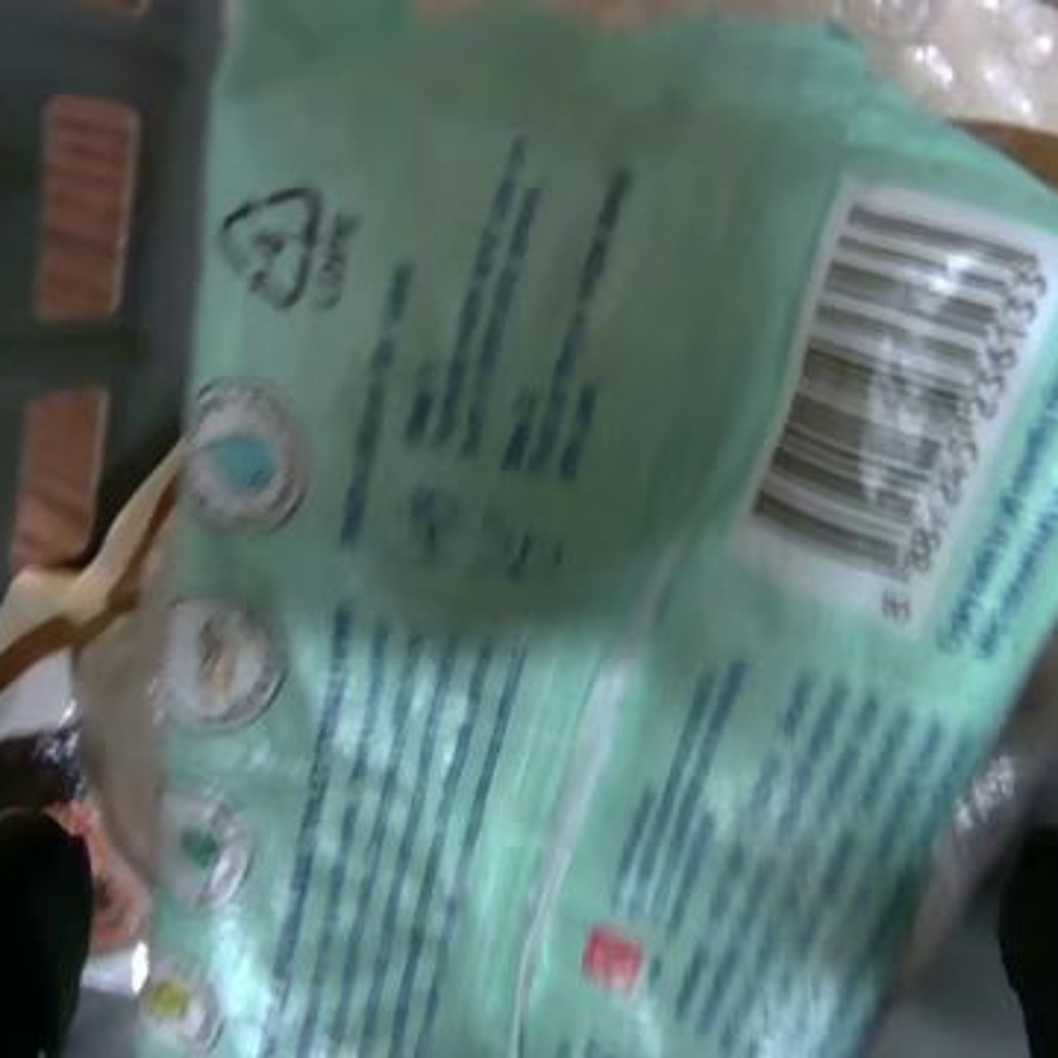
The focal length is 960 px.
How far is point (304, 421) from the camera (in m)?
0.08
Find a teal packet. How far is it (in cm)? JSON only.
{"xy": [695, 380], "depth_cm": 7.1}
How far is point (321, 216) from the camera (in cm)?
7.5
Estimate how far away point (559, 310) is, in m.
0.07
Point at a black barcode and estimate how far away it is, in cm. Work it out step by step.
Position in the image: (936, 289)
Opposite edges: (822, 549), (963, 209)
Apparent size = √((963 - 822)² + (549 - 209)²) = 368 px
Real size ≈ 2.5 cm
Distance = focal length × real size / apparent size = 960 × 2.5 / 368 = 6.5 cm
